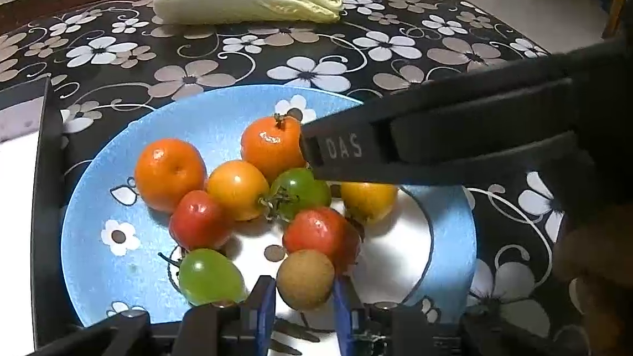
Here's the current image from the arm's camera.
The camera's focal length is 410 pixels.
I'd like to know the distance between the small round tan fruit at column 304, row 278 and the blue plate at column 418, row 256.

8.1 centimetres

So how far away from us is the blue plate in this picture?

20.5 centimetres

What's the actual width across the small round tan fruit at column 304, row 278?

2.3 centimetres

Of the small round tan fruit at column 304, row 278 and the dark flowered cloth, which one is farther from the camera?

the dark flowered cloth

